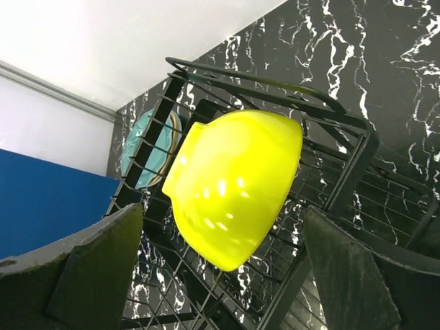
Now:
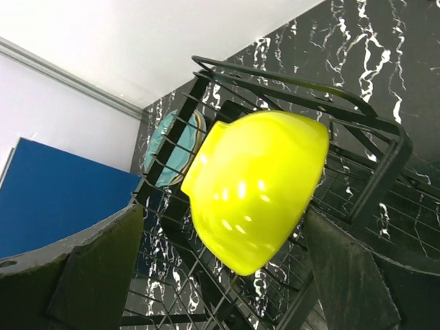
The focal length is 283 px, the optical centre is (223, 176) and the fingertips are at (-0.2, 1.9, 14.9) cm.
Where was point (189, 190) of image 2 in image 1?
[171, 191]
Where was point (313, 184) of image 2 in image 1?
[290, 178]
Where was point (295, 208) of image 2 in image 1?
[274, 203]
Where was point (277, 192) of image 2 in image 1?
[256, 188]
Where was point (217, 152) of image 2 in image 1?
[196, 152]
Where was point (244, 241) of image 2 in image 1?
[227, 238]
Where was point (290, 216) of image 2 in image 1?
[270, 211]
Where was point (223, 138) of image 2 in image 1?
[201, 138]
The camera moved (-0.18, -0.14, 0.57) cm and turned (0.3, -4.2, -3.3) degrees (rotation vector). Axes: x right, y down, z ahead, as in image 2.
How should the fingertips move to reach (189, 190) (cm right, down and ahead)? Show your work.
Match in image 1: (171, 191)
Lens distortion: small
Corrected for the turn = (171, 191) rotated by (-0.3, 4.2, 3.3) degrees = (191, 190)
Disparity in x = 191 - 189 = 2 px, too small to triangulate
Depth by eye: about 17.8 cm
Right of the camera = (x - centre x) * depth / focal length = (189 - 223) * 17.8 / 283 = -2.1 cm
Down from the camera = (y - centre y) * depth / focal length = (190 - 176) * 17.8 / 283 = 0.9 cm
From the fingertips = (right, down, depth) - fingertips = (-2.1, 0.9, 17.8) - (-0.2, 1.9, 14.9) = (-1.9, -1.0, 2.9) cm
Between the fingers? no
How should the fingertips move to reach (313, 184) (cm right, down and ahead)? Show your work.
Match in image 1: (290, 178)
Lens distortion: small
Corrected for the turn = (290, 178) rotated by (-0.3, 4.2, 3.3) degrees = (312, 184)
Disparity in x = 312 - 313 = -1 px, too small to triangulate
Depth by eye: about 13.9 cm
Right of the camera = (x - centre x) * depth / focal length = (313 - 223) * 13.9 / 283 = 4.4 cm
Down from the camera = (y - centre y) * depth / focal length = (184 - 176) * 13.9 / 283 = 0.4 cm
From the fingertips = (right, down, depth) - fingertips = (4.4, 0.4, 13.9) - (-0.2, 1.9, 14.9) = (4.6, -1.5, -1.0) cm
Between the fingers? maybe
